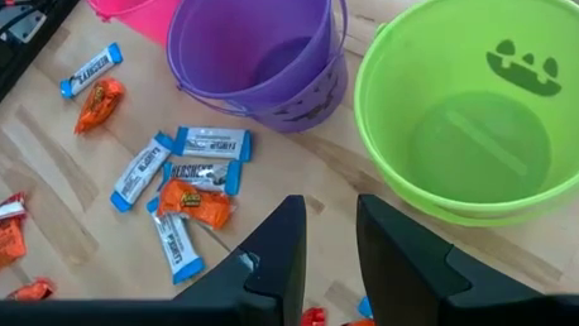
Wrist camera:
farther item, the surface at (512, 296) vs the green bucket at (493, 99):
The green bucket at (493, 99).
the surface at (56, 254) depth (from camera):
47.7 centimetres.
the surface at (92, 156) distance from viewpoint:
50.6 centimetres.
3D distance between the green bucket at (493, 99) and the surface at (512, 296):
31.3 centimetres.
